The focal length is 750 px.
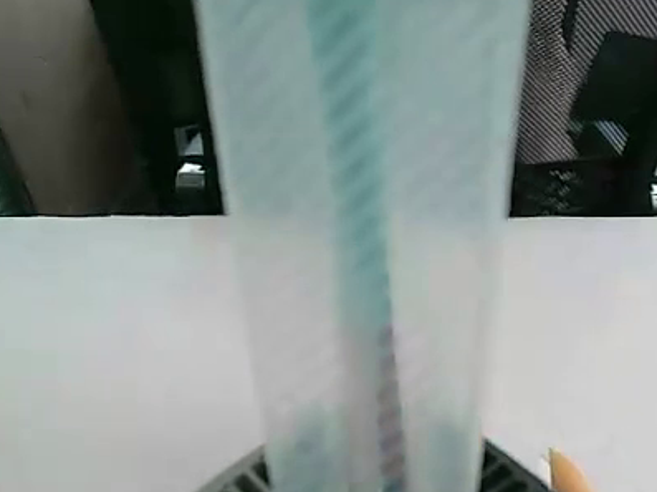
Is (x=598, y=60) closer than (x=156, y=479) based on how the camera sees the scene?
No

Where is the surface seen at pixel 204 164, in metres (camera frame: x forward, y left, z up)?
(0.751, 0.120, 0.079)

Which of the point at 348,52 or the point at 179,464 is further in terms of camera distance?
the point at 179,464

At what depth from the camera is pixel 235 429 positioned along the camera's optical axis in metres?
0.347

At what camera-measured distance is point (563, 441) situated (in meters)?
0.335

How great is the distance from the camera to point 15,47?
107.6 centimetres

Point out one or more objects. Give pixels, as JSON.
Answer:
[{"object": "clear pouch", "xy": [371, 204]}]

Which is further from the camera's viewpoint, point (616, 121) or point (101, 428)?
point (616, 121)

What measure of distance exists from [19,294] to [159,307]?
80 mm

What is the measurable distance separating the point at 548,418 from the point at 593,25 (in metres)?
0.382

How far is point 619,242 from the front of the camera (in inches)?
18.74

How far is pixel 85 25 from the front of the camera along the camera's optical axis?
1.297 m

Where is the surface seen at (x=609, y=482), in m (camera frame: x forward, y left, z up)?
(0.315, -0.123, -0.104)

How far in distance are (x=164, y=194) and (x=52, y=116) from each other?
0.438 meters

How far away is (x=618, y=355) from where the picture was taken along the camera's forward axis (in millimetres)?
385

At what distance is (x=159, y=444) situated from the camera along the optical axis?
0.340m

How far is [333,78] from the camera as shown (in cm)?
7.0

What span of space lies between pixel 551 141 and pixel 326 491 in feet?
2.080
